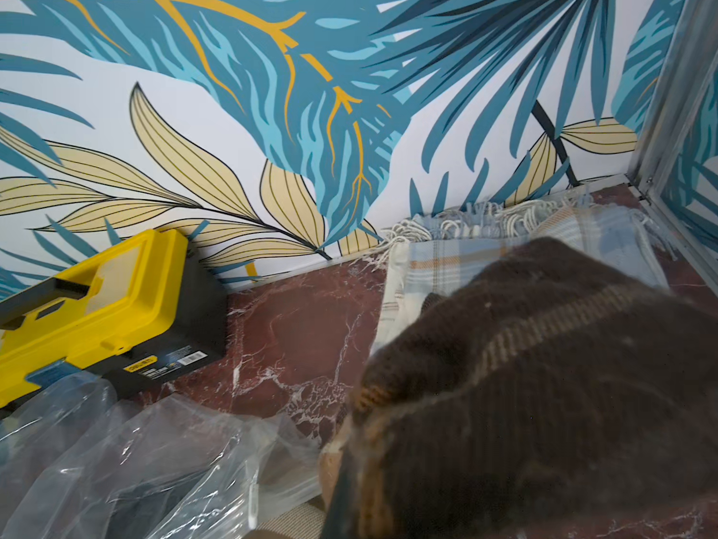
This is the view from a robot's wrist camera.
What's the straight distance from the white fringe near (526, 217) over to the spot at (271, 204), in mm? -> 389 millimeters.
Distance of the spot at (1, 348) from the lens, in mm? -> 475 millimeters.
How far off is the spot at (204, 70) from whoever took this picture, in mm? -> 380 millimeters.
i need the depth for the white fringe near (526, 217)
[mm] -> 457 millimeters.
How much distance lies between the spot at (118, 399) and the spot at (159, 354), point to point, in mm? -> 154 millimeters.
